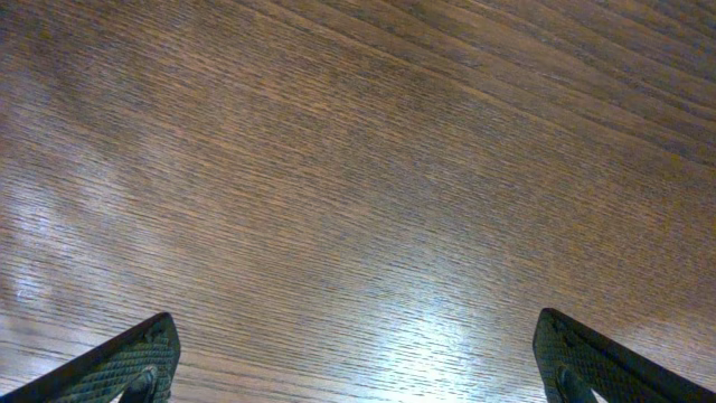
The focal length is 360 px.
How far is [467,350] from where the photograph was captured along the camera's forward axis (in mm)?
164

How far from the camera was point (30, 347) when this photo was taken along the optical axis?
155 mm

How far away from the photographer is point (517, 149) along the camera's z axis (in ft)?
0.43

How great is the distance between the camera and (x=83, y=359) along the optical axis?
0.224ft

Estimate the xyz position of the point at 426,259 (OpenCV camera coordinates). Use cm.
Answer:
(2.7, 2.3, 14.7)

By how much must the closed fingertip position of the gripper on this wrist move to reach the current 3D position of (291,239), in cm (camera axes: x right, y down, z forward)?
(-2.6, -1.9, 4.7)

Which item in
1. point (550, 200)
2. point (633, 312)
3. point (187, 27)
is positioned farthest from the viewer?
point (633, 312)

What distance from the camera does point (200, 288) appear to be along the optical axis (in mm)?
148

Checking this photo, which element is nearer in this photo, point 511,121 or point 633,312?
point 511,121

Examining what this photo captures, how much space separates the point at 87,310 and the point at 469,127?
170 mm

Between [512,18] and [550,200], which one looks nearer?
[512,18]

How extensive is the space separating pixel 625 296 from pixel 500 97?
0.11 metres

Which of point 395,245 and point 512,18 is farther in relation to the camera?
point 395,245

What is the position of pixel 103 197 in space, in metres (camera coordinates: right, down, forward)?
(-0.095, -0.002, 0.134)

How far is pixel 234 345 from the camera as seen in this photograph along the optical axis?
158 mm

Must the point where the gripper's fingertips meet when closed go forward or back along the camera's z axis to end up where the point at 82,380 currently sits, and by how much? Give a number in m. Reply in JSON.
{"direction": "back", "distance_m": 0.032}

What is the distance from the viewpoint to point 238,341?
0.16 metres

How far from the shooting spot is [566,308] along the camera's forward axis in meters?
0.16

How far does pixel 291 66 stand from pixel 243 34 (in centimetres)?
1.8

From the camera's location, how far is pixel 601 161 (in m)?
0.14

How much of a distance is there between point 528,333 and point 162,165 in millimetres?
166

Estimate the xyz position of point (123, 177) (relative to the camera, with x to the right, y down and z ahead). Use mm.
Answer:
(-86, -9, 131)

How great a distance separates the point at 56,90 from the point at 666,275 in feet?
0.80

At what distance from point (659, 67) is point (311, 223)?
135 mm

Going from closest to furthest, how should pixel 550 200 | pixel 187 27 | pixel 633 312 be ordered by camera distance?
pixel 187 27 → pixel 550 200 → pixel 633 312

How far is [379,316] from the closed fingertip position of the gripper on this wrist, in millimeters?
63

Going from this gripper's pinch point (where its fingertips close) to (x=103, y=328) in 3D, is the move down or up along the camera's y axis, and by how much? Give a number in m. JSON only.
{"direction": "down", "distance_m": 0.020}
